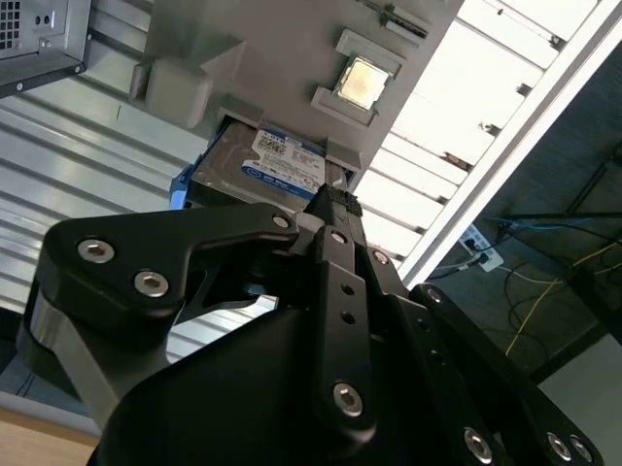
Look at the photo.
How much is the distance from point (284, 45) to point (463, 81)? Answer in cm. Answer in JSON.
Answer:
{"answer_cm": 15.4}
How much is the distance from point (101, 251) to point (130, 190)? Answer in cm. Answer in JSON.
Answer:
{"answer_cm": 35.4}
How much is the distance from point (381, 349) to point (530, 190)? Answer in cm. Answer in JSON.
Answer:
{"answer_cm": 137.5}
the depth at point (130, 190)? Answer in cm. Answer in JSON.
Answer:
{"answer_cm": 39.5}
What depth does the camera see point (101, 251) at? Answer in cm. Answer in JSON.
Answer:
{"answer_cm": 7.5}
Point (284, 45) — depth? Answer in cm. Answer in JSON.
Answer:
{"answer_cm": 31.0}
